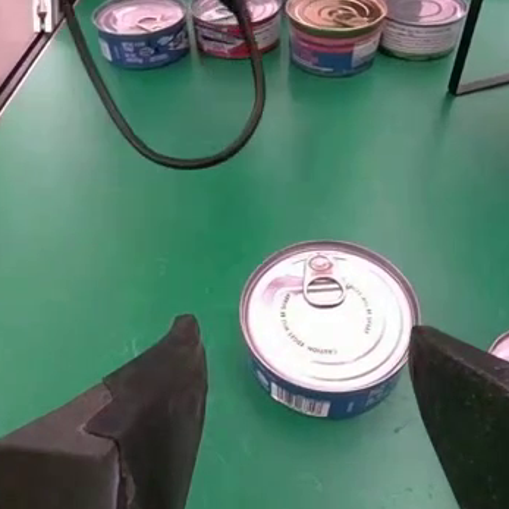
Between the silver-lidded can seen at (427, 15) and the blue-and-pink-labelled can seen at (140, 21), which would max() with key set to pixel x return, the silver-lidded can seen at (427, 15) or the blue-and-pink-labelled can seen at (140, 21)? the silver-lidded can
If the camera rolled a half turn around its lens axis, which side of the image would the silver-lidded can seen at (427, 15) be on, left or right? left
